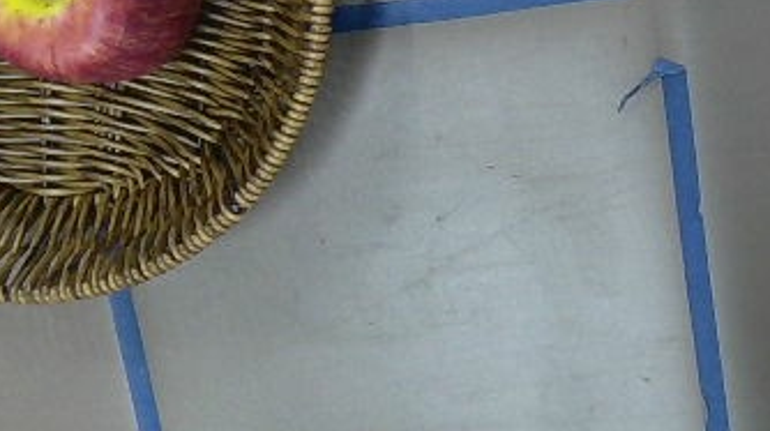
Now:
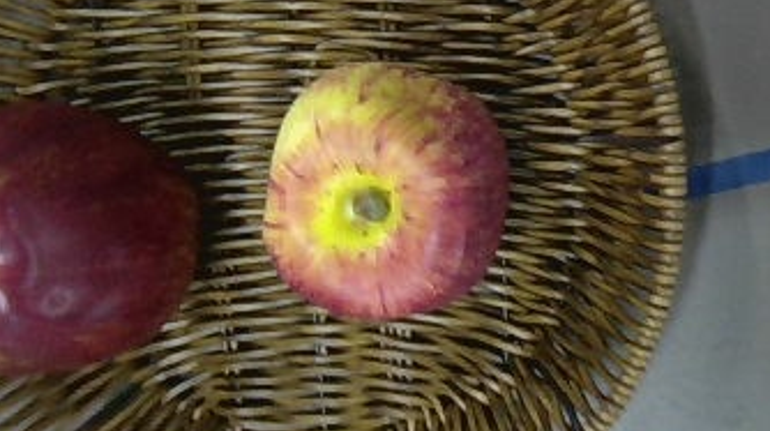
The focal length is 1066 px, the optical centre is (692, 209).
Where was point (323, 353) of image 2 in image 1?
[47, 122]
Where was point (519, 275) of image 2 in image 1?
[216, 76]
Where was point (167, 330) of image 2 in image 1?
out of view
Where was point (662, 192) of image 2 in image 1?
[312, 10]
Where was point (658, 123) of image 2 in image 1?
out of view
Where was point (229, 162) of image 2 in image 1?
out of view
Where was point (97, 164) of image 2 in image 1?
out of view
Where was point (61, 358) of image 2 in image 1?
out of view
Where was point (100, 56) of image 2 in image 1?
out of view
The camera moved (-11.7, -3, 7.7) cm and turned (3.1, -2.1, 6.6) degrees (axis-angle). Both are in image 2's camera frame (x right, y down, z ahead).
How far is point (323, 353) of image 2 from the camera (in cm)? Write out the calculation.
Same point in image 1: (47, 122)
Lens distortion: small
Corrected for the turn = (47, 122) rotated by (-3.1, 2.1, -6.6) degrees = (98, 252)
Shift in x = 98 − 323 = -225 px
Pixels from centre = 98 − 692 = -594 px
Depth = (focal length × move right − pixels from centre × move ahead) / shift = (1066 × (-11.7) − (-594) × 7.7) / (-225) = (-12472.2 − (-4573.8)) / (-225) = -7898.4 / (-225) = 35.1 cm
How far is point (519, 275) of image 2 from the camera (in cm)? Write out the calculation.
Same point in image 1: (216, 76)
Lens distortion: small
Corrected for the turn = (216, 76) rotated by (-3.1, 2.1, -6.6) degrees = (255, 188)
Shift in x = 255 − 519 = -264 px
Pixels from centre = 255 − 692 = -437 px
Depth = (focal length × move right − pixels from centre × move ahead) / shift = (1066 × (-11.7) − (-437) × 7.7) / (-264) = (-12472.2 − (-3364.9)) / (-264) = -9107.3 / (-264) = 34.5 cm
